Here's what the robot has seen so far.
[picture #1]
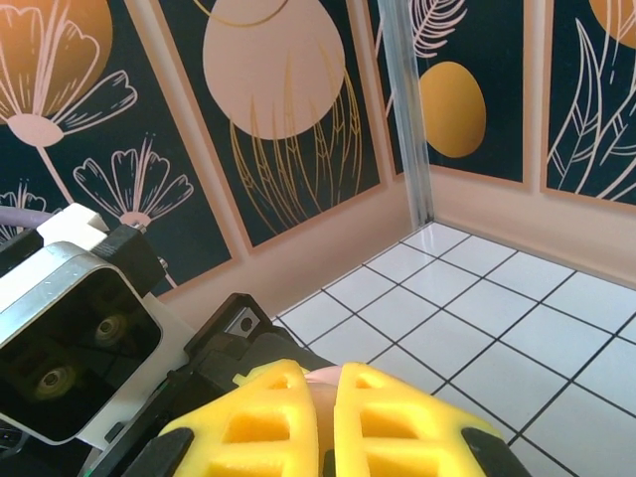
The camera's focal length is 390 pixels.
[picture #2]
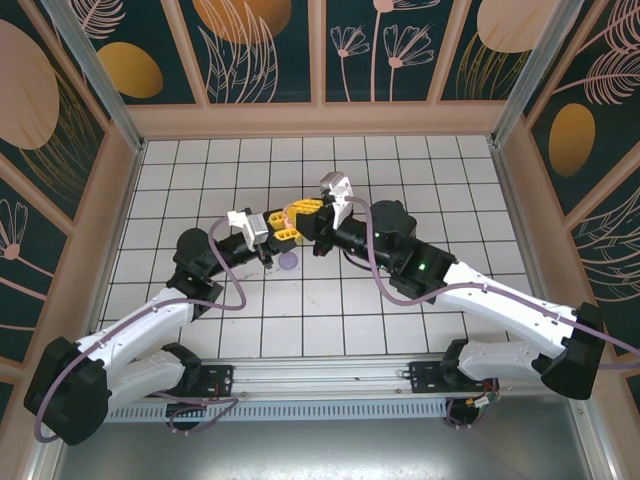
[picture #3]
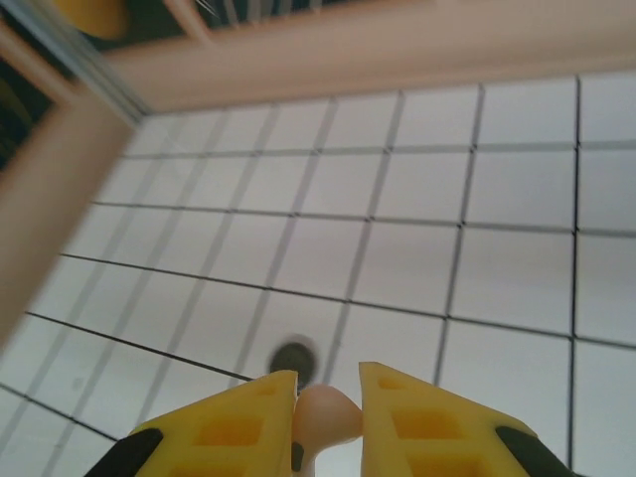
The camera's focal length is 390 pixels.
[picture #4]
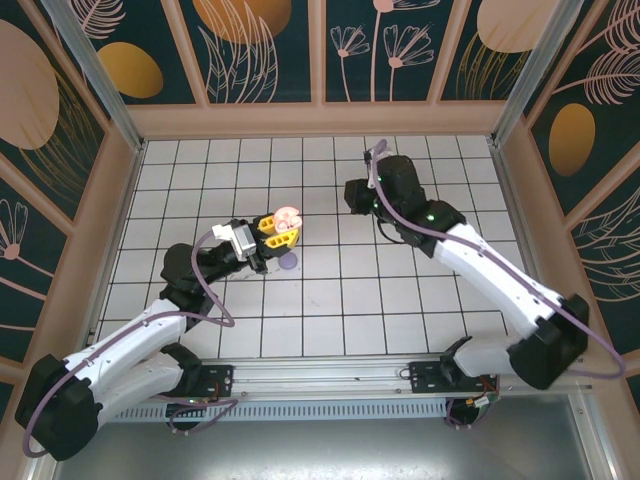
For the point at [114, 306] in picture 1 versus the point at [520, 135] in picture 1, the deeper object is the point at [520, 135] in picture 1.
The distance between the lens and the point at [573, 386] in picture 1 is 0.458 m.
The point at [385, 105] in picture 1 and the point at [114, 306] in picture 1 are 0.758 m apart.
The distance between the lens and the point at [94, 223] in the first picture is 0.134 m.
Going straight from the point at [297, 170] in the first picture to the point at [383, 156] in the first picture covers 0.203 m.
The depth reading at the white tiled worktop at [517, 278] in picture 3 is 0.356 m.
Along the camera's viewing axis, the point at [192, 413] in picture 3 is 0.068 m out.
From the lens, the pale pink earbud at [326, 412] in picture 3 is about 0.090 m away.
